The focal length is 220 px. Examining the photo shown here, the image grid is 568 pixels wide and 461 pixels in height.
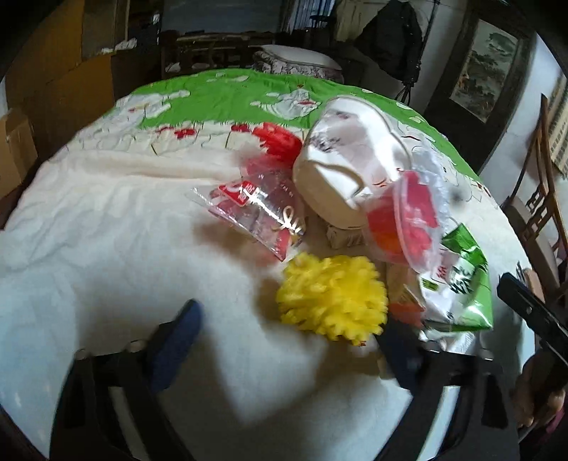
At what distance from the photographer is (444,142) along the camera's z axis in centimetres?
43.8

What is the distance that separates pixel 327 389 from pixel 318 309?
49 mm

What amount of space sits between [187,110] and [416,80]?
185.3cm

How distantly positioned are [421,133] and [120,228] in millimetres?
584

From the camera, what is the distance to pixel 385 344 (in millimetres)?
81

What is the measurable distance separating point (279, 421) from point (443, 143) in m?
0.650

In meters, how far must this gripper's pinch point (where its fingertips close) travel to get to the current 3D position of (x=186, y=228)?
0.083

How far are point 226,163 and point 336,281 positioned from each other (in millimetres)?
149

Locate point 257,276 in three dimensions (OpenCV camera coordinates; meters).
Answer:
(-0.017, 0.021, 0.131)

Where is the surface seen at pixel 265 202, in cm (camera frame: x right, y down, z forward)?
(-1.1, -2.2, 12.1)

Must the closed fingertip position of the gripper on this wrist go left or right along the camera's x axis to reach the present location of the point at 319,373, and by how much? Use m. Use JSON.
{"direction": "right", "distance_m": 0.018}

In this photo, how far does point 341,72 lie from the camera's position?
5.190 ft

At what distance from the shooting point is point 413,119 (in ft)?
1.573

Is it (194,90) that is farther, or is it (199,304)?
(194,90)

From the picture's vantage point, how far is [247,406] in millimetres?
86

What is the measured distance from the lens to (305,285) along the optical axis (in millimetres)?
100

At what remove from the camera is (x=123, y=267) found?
114mm

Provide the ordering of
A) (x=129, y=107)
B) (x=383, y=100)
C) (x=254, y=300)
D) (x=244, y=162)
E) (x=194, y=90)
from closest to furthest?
1. (x=254, y=300)
2. (x=244, y=162)
3. (x=129, y=107)
4. (x=194, y=90)
5. (x=383, y=100)

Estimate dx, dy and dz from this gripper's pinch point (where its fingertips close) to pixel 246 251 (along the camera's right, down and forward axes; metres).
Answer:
(-0.025, -0.028, 0.009)

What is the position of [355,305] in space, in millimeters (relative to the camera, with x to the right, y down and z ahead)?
(31, 28, 91)

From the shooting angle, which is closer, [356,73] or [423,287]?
[423,287]

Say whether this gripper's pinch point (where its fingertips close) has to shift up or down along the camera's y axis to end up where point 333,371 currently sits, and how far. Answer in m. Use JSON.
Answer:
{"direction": "down", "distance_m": 0.037}

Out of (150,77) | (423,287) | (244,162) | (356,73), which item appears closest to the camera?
(423,287)

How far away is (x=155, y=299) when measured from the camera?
10.9cm

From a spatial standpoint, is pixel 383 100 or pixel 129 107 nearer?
pixel 129 107

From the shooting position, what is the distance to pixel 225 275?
127 mm

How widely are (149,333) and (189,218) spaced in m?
0.084
